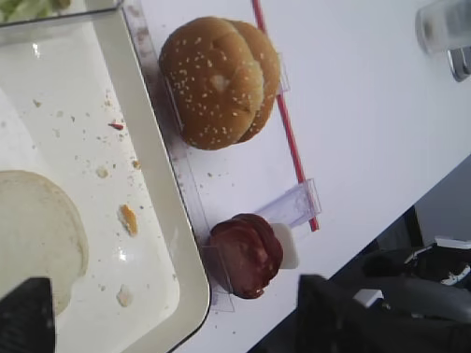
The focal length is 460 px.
Along the approach vector, what's the offset from the TCP to the tray at (32,105)?
[A] 7.3 inches
[B] 12.8 inches
[C] 22.2 inches
=> A
What's the planar correction from the current tool axis to the tray at (32,105)?
[A] 3.4 inches right and 0.9 inches up
[B] 3.4 inches right and 0.9 inches down
[C] 3.4 inches left and 0.9 inches up
[D] 3.4 inches left and 0.9 inches down
=> C
